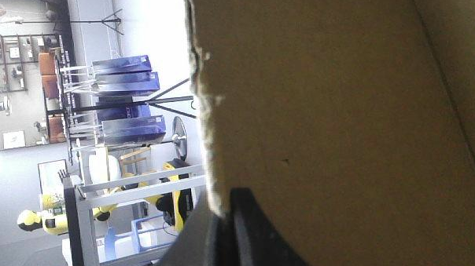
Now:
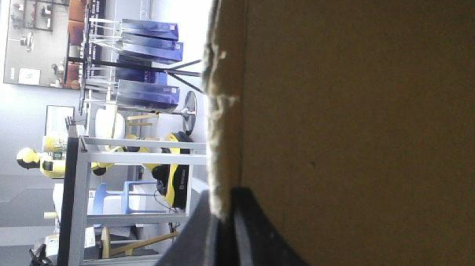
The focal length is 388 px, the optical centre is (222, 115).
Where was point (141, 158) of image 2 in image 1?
[141, 193]
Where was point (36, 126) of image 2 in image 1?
[31, 187]
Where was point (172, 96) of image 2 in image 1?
[158, 126]
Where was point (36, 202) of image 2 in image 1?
[47, 263]
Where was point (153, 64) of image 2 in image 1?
[134, 99]
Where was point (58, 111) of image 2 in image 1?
[50, 167]
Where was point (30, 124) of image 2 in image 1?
[24, 186]
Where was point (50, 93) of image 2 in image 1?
[38, 151]
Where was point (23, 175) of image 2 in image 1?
[28, 239]
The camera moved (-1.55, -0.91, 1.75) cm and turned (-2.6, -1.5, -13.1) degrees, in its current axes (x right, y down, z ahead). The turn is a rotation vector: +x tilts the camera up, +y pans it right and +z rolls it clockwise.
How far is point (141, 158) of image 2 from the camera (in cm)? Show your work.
In image 1: (141, 193)
Lens distortion: small
With the camera's turn undone = (141, 193) rotated by (2.6, 1.5, 13.1) degrees = (139, 156)
Disparity in x = 139 - 141 = -2 px, too small to triangulate
Depth: about 173.5 cm
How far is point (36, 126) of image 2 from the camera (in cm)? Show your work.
In image 1: (31, 187)
Lens distortion: small
With the camera's turn undone = (31, 187) rotated by (2.6, 1.5, 13.1) degrees = (35, 125)
Disparity in x = 35 - 36 = -1 px, too small to triangulate
Depth: about 545.6 cm
